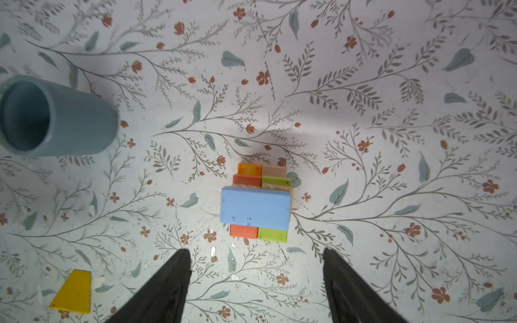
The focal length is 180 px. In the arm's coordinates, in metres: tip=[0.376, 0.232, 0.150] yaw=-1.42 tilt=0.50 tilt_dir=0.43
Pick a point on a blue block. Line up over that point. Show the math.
Blue block: pixel (250, 206)
Spot straight below the gripper: (265, 221)
Error right in the image ~ -0.013 m
Error up in the image ~ 0.011 m
Image right, in the arm's axes = (cos(yaw), sin(yaw)) = (cos(-1.42), sin(-1.42)) = (0.150, -0.989)
Image up, in the arm's axes = (-sin(yaw), cos(yaw)) = (0.989, 0.150)
Move = error right * image right + error up * image up = -0.013 * (0.150, -0.989) + 0.011 * (0.989, 0.150) = (0.009, 0.015) m
Goal = tip + move = (0.376, 0.232) + (0.009, 0.015) = (0.385, 0.247) m
Length of the move = sqrt(0.009**2 + 0.015**2) = 0.017 m
Lined up before moving (within 0.02 m)? 0.017 < 0.02, so yes
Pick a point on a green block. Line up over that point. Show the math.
Green block: pixel (270, 234)
Spot straight below the gripper: (265, 221)
Error right in the image ~ 0.002 m
Error up in the image ~ -0.023 m
Image right, in the arm's axes = (cos(yaw), sin(yaw)) = (cos(-1.42), sin(-1.42)) = (0.150, -0.989)
Image up, in the arm's axes = (-sin(yaw), cos(yaw)) = (0.989, 0.150)
Move = error right * image right + error up * image up = 0.002 * (0.150, -0.989) + (-0.023) * (0.989, 0.150) = (-0.022, -0.005) m
Goal = tip + move = (0.376, 0.232) + (-0.022, -0.005) = (0.354, 0.227) m
Length of the move = sqrt((-0.022)**2 + (-0.005)**2) = 0.023 m
Lined up before moving (within 0.02 m)? 0.023 >= 0.02, so no
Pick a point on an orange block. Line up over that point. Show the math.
Orange block: pixel (241, 231)
Spot straight below the gripper: (265, 221)
Error right in the image ~ -0.028 m
Error up in the image ~ -0.021 m
Image right, in the arm's axes = (cos(yaw), sin(yaw)) = (cos(-1.42), sin(-1.42)) = (0.150, -0.989)
Image up, in the arm's axes = (-sin(yaw), cos(yaw)) = (0.989, 0.150)
Move = error right * image right + error up * image up = -0.028 * (0.150, -0.989) + (-0.021) * (0.989, 0.150) = (-0.025, 0.025) m
Goal = tip + move = (0.376, 0.232) + (-0.025, 0.025) = (0.351, 0.257) m
Length of the move = sqrt((-0.025)**2 + 0.025**2) = 0.035 m
Lined up before moving (within 0.02 m)? 0.035 >= 0.02, so no
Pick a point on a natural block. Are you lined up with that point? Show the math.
Natural block: pixel (280, 169)
Spot straight below the gripper: (265, 221)
Error right in the image ~ 0.013 m
Error up in the image ~ 0.038 m
Image right, in the arm's axes = (cos(yaw), sin(yaw)) = (cos(-1.42), sin(-1.42)) = (0.150, -0.989)
Image up, in the arm's axes = (-sin(yaw), cos(yaw)) = (0.989, 0.150)
Move = error right * image right + error up * image up = 0.013 * (0.150, -0.989) + 0.038 * (0.989, 0.150) = (0.040, -0.007) m
Goal = tip + move = (0.376, 0.232) + (0.040, -0.007) = (0.416, 0.225) m
Length of the move = sqrt(0.040**2 + (-0.007)**2) = 0.041 m
Lined up (within 0.02 m)? 0.041 >= 0.02, so no
